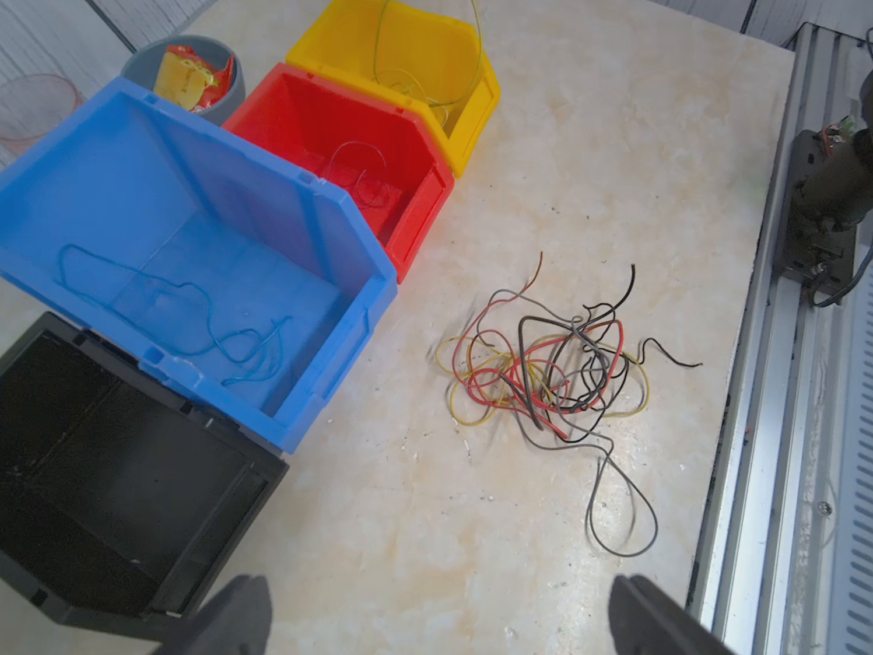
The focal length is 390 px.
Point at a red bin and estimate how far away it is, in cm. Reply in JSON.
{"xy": [350, 137], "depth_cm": 36.7}
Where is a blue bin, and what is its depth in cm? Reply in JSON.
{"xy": [175, 237], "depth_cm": 36.6}
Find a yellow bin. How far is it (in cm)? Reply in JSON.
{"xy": [420, 72], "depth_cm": 42.2}
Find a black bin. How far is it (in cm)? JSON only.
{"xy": [101, 487], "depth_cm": 29.0}
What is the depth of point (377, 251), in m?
0.286
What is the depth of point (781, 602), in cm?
28.8
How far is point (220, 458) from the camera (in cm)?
30.2
